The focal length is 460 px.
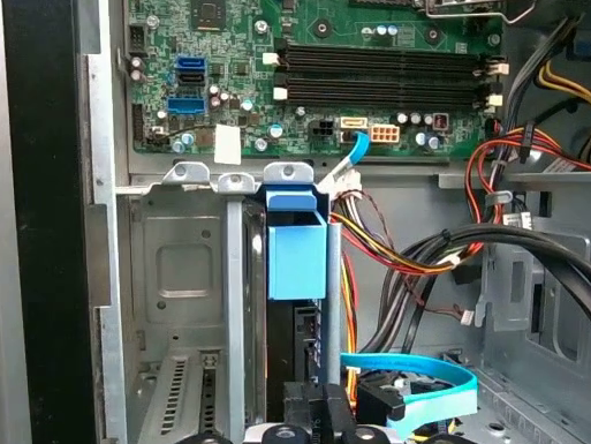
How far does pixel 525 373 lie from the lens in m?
0.294

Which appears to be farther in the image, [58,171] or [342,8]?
[342,8]

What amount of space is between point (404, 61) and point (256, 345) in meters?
0.219

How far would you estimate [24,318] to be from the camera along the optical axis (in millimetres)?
132

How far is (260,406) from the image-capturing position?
0.171 metres

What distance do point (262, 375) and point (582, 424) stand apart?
0.635 ft

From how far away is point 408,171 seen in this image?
1.067 ft

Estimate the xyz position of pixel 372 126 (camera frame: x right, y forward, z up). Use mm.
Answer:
(50, 297, 62)

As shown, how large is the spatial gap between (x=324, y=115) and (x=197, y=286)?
144 mm

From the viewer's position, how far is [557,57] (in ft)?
1.099

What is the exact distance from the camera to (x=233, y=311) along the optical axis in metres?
0.164

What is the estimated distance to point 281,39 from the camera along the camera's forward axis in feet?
0.900

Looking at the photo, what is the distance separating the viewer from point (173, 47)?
27.9 centimetres

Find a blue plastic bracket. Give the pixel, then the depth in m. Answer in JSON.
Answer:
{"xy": [293, 256], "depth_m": 0.162}

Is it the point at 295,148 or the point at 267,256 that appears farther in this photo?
the point at 295,148

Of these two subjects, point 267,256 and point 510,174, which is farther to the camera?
point 510,174

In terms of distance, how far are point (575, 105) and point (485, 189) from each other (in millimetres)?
97

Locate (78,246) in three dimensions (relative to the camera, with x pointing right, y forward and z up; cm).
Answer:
(-6.4, 13.3, -0.7)
